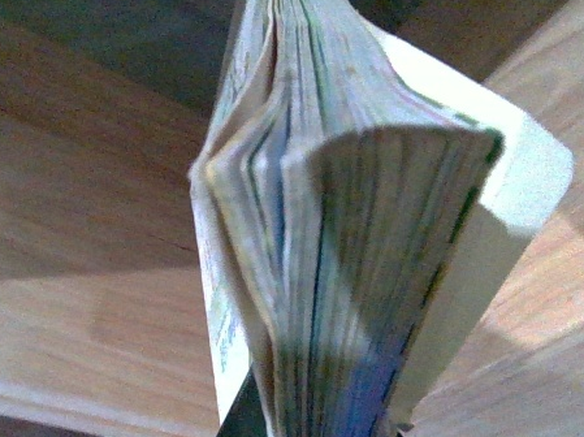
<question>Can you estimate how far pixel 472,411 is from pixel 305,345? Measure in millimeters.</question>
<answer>That's roughly 250 millimeters.</answer>
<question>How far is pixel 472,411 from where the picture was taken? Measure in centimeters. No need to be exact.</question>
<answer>The camera is 28 centimeters from pixel 472,411.</answer>
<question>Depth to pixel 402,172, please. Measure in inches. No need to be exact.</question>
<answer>Roughly 2 inches from the viewpoint.</answer>
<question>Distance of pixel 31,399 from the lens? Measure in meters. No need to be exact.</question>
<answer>Somewhere near 0.26 meters.</answer>
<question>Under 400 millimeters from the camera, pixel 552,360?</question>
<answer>yep</answer>
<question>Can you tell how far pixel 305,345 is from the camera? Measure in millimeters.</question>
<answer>It's about 62 millimeters away.</answer>
